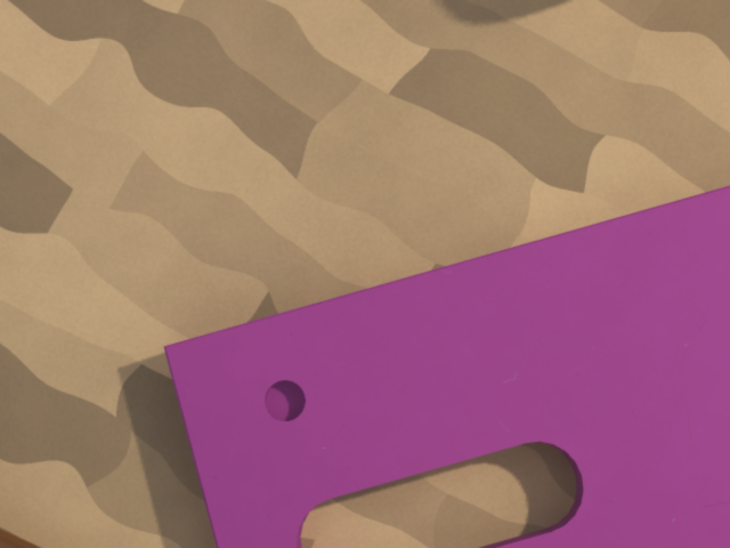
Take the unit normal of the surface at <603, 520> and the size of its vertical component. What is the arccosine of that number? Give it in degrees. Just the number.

0

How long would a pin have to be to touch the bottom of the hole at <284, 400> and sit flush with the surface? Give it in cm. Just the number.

0.4

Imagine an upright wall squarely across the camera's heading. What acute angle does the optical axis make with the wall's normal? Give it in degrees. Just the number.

83

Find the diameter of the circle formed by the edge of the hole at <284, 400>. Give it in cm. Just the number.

0.9

